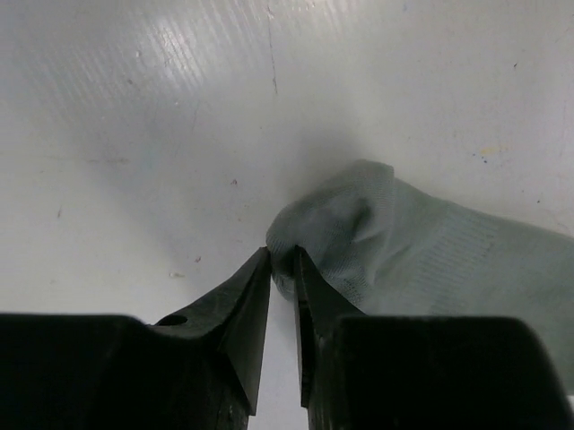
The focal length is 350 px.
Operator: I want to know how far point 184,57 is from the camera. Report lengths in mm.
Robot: 132 mm
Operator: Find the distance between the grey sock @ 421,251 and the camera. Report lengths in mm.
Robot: 161 mm
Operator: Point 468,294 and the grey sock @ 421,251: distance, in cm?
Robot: 3.5 cm
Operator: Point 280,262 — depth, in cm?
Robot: 15.2 cm
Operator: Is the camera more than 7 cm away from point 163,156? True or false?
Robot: true
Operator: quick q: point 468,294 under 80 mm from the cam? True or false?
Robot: false
